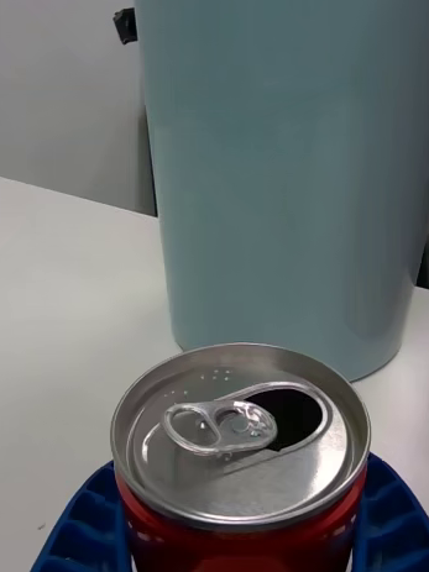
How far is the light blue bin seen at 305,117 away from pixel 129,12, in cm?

69.3

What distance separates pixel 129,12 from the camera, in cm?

75.7

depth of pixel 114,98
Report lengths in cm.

165.6

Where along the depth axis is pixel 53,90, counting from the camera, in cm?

146.3

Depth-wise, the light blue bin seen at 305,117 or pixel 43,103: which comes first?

light blue bin seen at 305,117

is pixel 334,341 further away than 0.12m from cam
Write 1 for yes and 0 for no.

1

